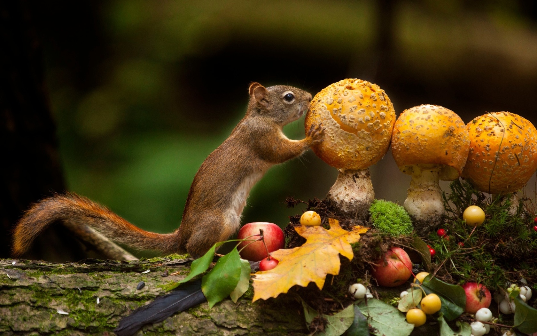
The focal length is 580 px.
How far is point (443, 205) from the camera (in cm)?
49.3
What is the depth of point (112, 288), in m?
0.453
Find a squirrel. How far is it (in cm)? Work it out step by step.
Position in the image: (206, 186)
Endpoints: (15, 255), (320, 125)
Apparent span = sqrt((320 - 15)^2 + (255 - 125)^2) = 332 px
True span: about 30.5 cm
Distance = focal length * true span / apparent span = 580 * 30.5 / 332 = 53.3 cm
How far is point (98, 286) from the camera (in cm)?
45.4
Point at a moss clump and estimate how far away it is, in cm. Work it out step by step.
Position in the image: (390, 218)
Endpoints: (370, 206), (411, 231)
Apparent span = sqrt((411 - 370)^2 + (231 - 206)^2) = 48 px
True span: about 3.9 cm
Distance = focal length * true span / apparent span = 580 * 3.9 / 48 = 47.1 cm
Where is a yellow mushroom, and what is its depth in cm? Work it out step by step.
Position in the image: (352, 139)
Endpoints: (351, 78), (357, 218)
Apparent span = sqrt((357 - 351)^2 + (218 - 78)^2) = 140 px
True span: about 11.7 cm
Distance = focal length * true span / apparent span = 580 * 11.7 / 140 = 48.5 cm
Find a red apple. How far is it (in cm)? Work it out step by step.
Position in the image: (259, 246)
Endpoints: (238, 248), (283, 231)
Apparent span = sqrt((283 - 238)^2 + (248 - 231)^2) = 48 px
True span: about 4.0 cm
Distance = focal length * true span / apparent span = 580 * 4.0 / 48 = 48.3 cm
